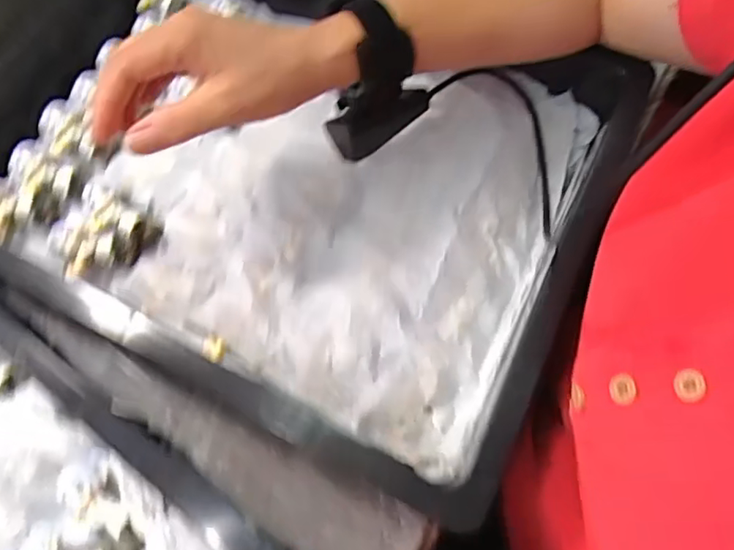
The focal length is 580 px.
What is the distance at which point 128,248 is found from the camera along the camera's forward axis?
16.60 inches

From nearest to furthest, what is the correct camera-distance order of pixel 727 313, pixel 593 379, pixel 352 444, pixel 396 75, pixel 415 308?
pixel 727 313, pixel 593 379, pixel 352 444, pixel 396 75, pixel 415 308

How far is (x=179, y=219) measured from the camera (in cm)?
43.4

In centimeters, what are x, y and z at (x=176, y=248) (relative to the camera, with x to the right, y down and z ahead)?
(-14.0, -2.1, 42.6)

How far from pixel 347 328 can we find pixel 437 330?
58mm

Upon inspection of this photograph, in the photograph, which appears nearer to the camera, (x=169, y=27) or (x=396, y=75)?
(x=169, y=27)

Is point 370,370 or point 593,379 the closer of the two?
point 593,379

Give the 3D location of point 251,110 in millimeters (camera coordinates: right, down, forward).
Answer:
(-65, -92, 316)

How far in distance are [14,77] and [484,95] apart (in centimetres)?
37.4

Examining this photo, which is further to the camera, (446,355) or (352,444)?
(446,355)

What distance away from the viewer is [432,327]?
1.266 ft

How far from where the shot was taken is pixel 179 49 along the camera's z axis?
0.972ft

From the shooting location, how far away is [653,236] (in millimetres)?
244

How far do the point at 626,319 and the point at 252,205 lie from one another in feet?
0.916

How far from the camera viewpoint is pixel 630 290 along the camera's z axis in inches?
9.97

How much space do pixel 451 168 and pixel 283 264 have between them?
0.139 meters

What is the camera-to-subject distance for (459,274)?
393mm

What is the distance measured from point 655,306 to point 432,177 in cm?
20.6

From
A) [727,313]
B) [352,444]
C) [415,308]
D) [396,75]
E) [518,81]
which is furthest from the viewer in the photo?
[518,81]

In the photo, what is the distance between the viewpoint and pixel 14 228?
0.428m

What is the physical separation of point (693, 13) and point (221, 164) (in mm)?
326

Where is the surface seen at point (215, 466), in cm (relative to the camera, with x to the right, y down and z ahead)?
(-10.0, 12.4, 39.9)

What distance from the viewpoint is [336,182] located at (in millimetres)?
438
